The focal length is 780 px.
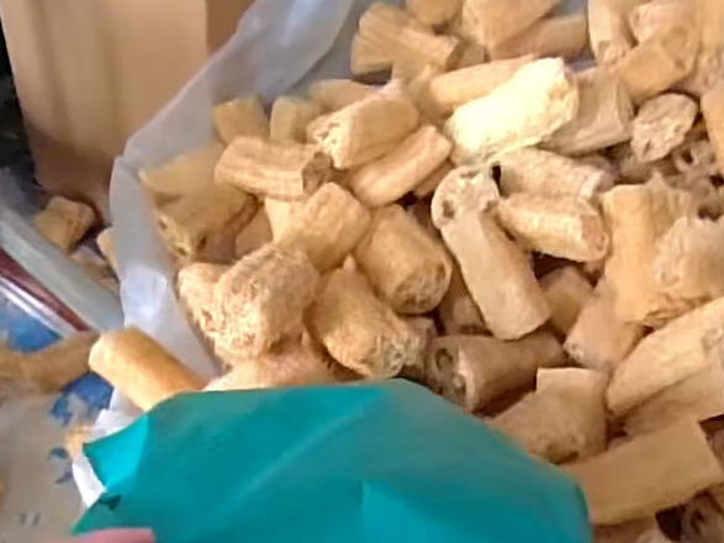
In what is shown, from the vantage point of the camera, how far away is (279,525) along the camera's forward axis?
244 mm

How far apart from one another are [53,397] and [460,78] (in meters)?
0.657

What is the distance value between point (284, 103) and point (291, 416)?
66.6 centimetres

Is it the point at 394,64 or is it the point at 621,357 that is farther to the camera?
the point at 394,64

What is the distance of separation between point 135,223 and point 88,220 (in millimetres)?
318

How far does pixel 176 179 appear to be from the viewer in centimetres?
94.3

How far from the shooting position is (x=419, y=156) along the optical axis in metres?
0.768

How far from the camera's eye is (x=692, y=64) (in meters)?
0.792

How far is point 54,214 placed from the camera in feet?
3.960

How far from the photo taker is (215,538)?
23.8 cm

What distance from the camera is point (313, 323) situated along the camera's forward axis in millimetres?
660

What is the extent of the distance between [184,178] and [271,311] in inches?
15.82

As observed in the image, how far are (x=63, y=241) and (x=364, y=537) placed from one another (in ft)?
3.444

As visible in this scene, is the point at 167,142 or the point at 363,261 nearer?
the point at 363,261

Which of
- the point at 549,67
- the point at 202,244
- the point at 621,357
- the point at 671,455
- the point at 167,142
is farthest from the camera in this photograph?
the point at 167,142

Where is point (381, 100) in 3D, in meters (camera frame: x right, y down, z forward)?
(0.019, -0.163, 0.745)

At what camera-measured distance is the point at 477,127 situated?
779mm

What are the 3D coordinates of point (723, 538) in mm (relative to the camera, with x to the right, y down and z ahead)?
(264, 195, 571)

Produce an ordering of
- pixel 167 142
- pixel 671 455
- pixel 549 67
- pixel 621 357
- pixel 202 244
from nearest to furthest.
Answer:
pixel 671 455 → pixel 621 357 → pixel 549 67 → pixel 202 244 → pixel 167 142

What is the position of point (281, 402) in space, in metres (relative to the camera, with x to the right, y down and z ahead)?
(-0.035, 0.058, 0.342)

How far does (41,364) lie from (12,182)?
415 millimetres

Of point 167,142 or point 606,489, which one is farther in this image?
point 167,142

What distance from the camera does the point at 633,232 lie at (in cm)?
65.7
